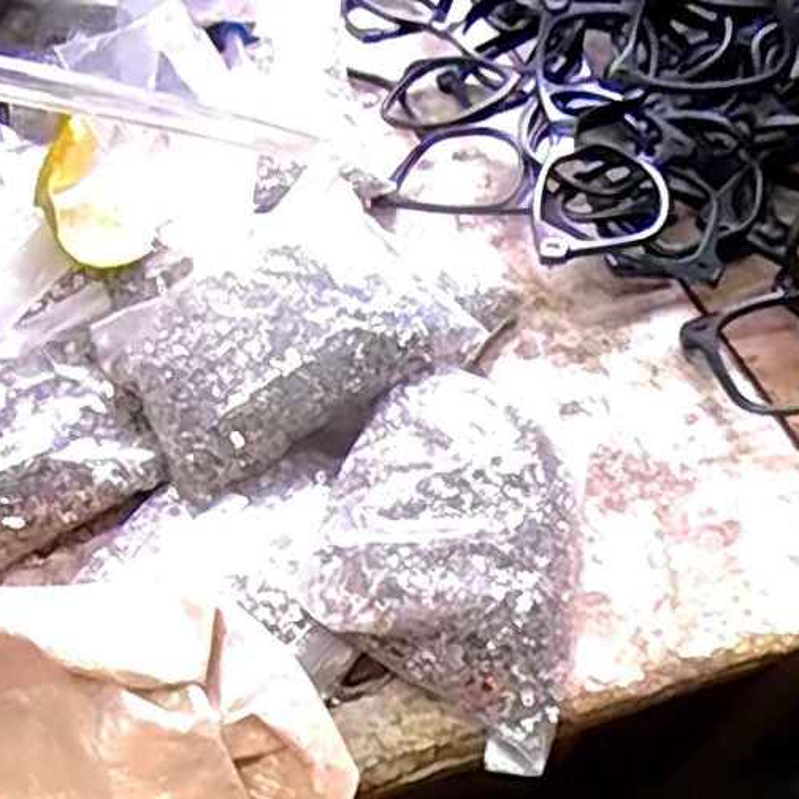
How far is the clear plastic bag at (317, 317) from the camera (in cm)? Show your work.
Edges: (171, 480), (490, 288)
Real span ~ 12.9 cm
Apparent span = sqrt((490 - 171)**2 + (480 - 288)**2) = 372 px
Focal length ~ 980 px
Distance from the camera = focal length * real span / apparent span = 980 * 12.9 / 372 = 34.0 cm
